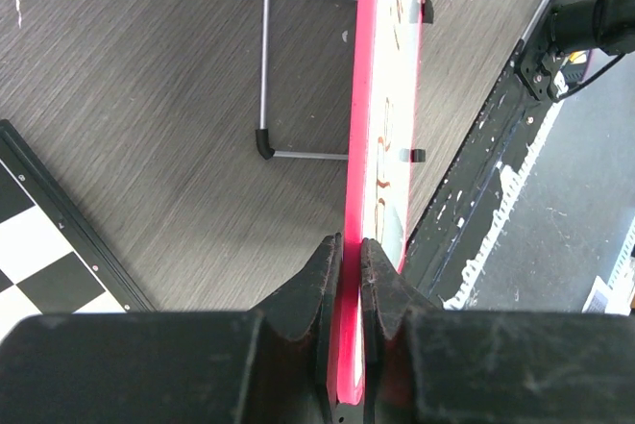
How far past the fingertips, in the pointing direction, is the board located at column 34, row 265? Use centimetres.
4.9 centimetres
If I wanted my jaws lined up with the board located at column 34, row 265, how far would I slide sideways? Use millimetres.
198 millimetres left
